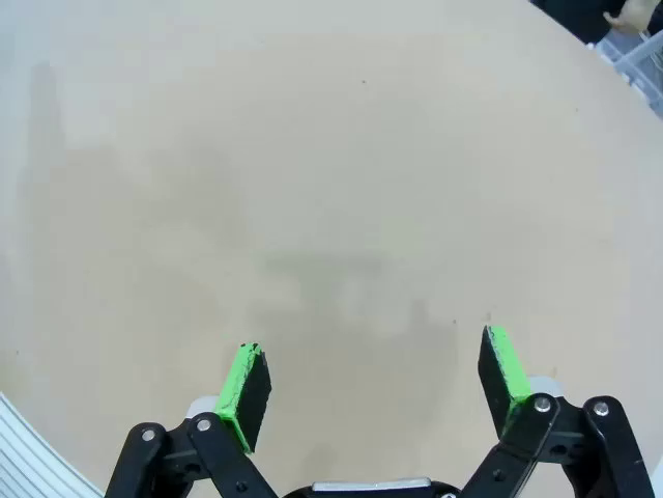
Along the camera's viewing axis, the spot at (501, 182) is 25.7 centimeters out.
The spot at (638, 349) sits 25.1 centimeters from the camera.
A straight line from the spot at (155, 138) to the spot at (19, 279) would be 16.5 centimeters long.
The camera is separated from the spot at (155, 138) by 24.6 centimeters.
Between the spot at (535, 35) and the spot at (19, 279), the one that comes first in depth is the spot at (19, 279).
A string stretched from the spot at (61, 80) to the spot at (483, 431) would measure 45.3 centimeters.
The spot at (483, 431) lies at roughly 23.8 centimeters from the camera.
